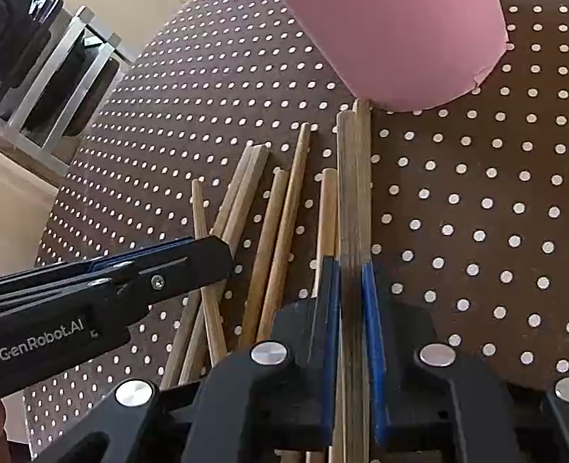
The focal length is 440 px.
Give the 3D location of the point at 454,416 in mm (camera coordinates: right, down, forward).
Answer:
(26, 31, 62)

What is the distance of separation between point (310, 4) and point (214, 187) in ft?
0.352

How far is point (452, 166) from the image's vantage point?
0.149m

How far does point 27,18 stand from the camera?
25.39 inches

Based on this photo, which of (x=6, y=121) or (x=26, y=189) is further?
(x=6, y=121)

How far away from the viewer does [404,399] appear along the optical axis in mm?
70

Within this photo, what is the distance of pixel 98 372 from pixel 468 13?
238 mm

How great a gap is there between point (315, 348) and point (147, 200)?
18.2 centimetres

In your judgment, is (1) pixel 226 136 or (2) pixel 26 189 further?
(2) pixel 26 189

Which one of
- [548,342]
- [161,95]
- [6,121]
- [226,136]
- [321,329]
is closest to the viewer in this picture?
[321,329]

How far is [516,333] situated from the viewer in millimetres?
117

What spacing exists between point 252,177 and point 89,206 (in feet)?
0.486

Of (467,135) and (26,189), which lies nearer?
(467,135)

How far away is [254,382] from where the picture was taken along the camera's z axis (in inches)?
2.85

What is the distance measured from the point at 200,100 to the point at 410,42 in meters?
0.150

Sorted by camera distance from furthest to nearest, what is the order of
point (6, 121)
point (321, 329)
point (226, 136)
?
point (6, 121)
point (226, 136)
point (321, 329)

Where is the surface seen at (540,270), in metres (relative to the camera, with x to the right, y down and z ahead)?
(0.078, 0.014, 0.119)

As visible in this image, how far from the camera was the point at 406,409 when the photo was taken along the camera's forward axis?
6.8cm

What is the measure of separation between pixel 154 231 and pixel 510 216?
6.82 inches

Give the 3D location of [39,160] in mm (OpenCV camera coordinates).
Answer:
(-494, -120, 768)

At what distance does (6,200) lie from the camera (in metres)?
0.344

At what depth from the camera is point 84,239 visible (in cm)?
26.7

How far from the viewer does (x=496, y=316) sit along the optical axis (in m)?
0.122
